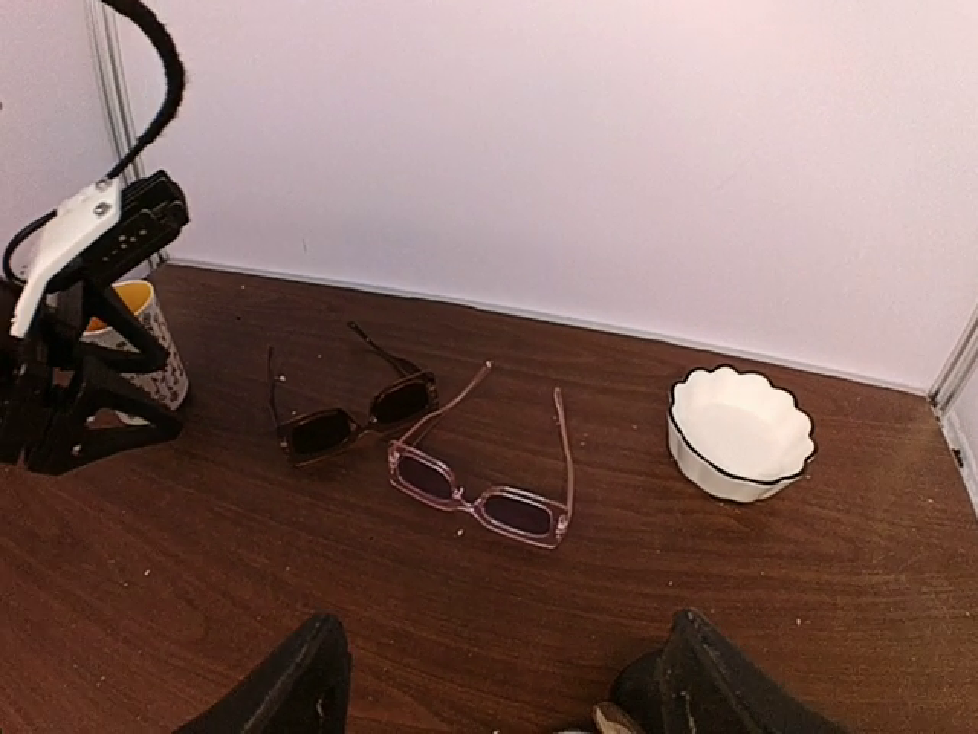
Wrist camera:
> Please find the distance between the white bowl @ (741, 444) and the gripper's fingertips.
A. 19.3 cm
B. 40.5 cm
B
